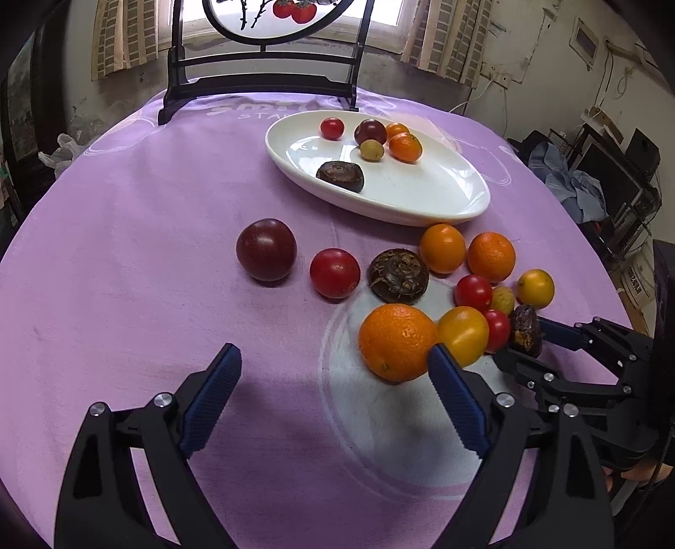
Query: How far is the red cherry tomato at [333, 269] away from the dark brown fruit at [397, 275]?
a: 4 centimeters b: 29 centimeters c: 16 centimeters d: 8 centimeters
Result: a
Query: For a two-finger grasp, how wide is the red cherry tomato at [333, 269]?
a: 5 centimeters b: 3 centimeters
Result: b
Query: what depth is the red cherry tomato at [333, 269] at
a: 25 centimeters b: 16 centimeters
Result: b
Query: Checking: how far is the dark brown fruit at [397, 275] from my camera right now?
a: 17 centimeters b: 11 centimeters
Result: a
